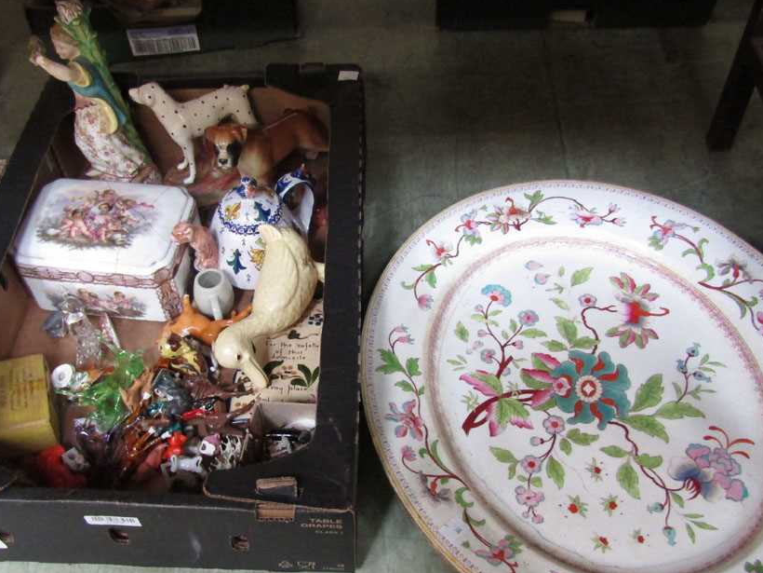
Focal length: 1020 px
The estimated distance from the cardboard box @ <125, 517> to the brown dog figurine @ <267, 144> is 0.450 m.
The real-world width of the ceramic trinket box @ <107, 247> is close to 0.171 m.
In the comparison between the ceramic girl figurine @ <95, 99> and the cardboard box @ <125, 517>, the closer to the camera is the cardboard box.
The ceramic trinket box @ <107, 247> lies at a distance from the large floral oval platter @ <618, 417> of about 0.523 m.
